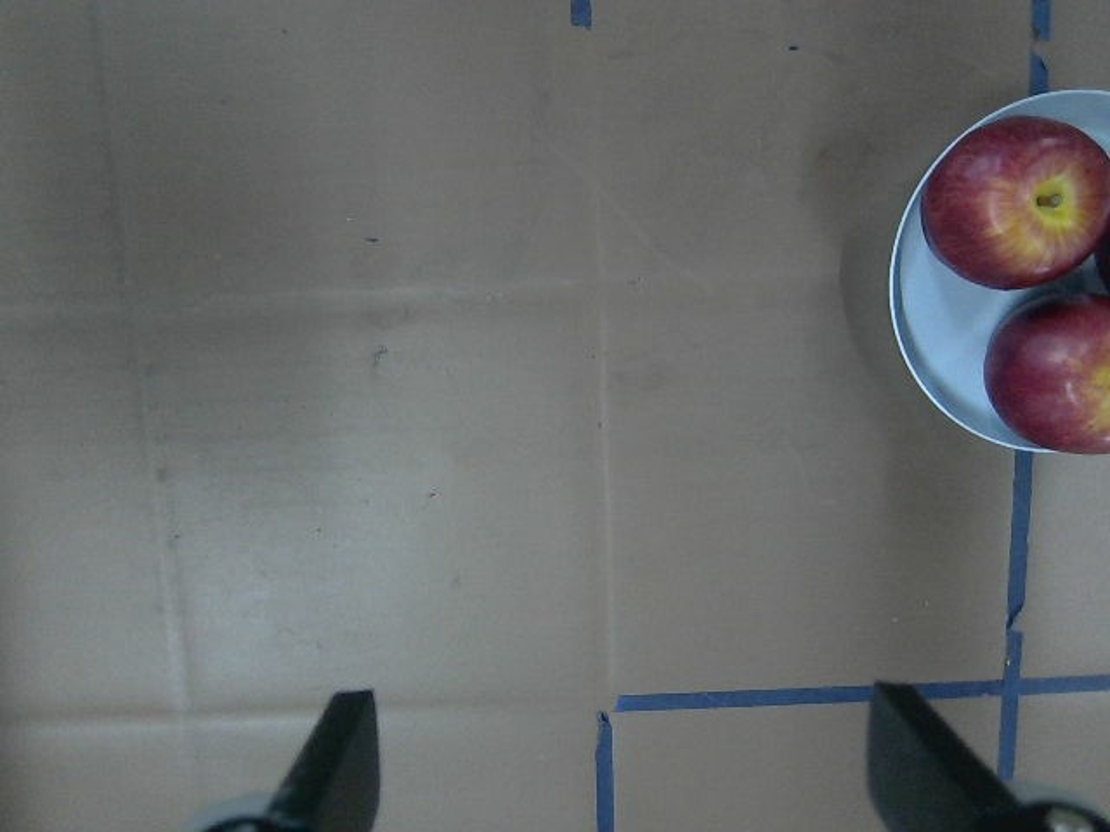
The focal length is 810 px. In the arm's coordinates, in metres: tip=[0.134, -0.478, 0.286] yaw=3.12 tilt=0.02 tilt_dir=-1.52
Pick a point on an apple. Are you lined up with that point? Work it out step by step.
Apple: at (1015, 200)
Spot straight below the gripper: (583, 476)
Gap right in the image: about 0.190 m
Gap up in the image: about 0.131 m
Image right, in the arm's axes = (cos(yaw), sin(yaw)) = (cos(3.12), sin(3.12)) = (-1.000, 0.022)
Image up, in the arm's axes = (-sin(yaw), cos(yaw)) = (-0.022, -1.000)
Move = gap right * image right + gap up * image up = 0.190 * (-1.000, 0.022) + 0.131 * (-0.022, -1.000) = (-0.193, -0.127) m
New position = tip + move = (0.134, -0.478) + (-0.193, -0.127) = (-0.059, -0.605) m
Distance to move = sqrt((-0.193)^2 + (-0.127)^2) = 0.231 m
Lined up (within 0.02 m)? 0.231 >= 0.02, so no
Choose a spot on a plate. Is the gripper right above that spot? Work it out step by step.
Plate: at (946, 316)
Spot straight below the gripper: (583, 476)
Gap right in the image: about 0.192 m
Gap up in the image: about 0.083 m
Image right, in the arm's axes = (cos(yaw), sin(yaw)) = (cos(3.12), sin(3.12)) = (-1.000, 0.022)
Image up, in the arm's axes = (-sin(yaw), cos(yaw)) = (-0.022, -1.000)
Move = gap right * image right + gap up * image up = 0.192 * (-1.000, 0.022) + 0.083 * (-0.022, -1.000) = (-0.194, -0.079) m
New position = tip + move = (0.134, -0.478) + (-0.194, -0.079) = (-0.060, -0.557) m
Distance to move = sqrt((-0.194)^2 + (-0.079)^2) = 0.209 m
Lined up (within 0.02 m)? 0.209 >= 0.02, so no
